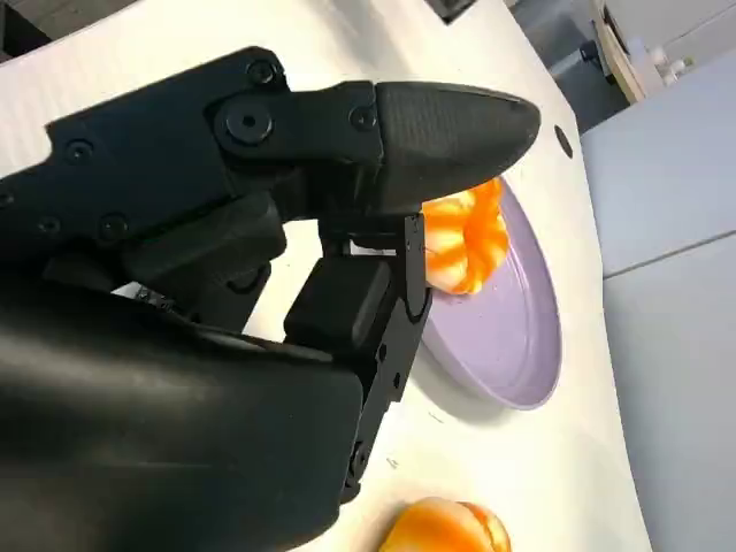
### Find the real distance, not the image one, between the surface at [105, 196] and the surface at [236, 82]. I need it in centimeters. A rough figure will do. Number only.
3

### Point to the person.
Not in frame.

